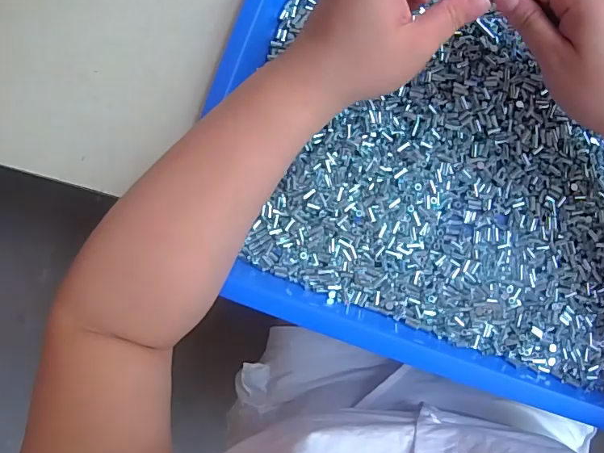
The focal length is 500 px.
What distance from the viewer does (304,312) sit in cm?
32.8

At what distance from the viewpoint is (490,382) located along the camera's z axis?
0.991ft

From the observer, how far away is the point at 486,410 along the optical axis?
15.15 inches

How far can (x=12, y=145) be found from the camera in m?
0.406

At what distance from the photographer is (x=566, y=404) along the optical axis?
287 mm

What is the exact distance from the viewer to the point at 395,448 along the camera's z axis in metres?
0.261

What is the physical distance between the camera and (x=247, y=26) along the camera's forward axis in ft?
1.088

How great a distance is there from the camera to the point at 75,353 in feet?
0.858

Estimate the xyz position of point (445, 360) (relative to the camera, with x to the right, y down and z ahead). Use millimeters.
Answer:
(95, 87, 310)

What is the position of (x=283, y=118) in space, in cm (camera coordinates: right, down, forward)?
(-1.0, -5.7, 26.0)

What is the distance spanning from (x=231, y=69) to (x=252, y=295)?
15.6 centimetres

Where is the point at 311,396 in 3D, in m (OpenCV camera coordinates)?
(0.009, 0.160, 0.454)

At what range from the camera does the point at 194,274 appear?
279 millimetres
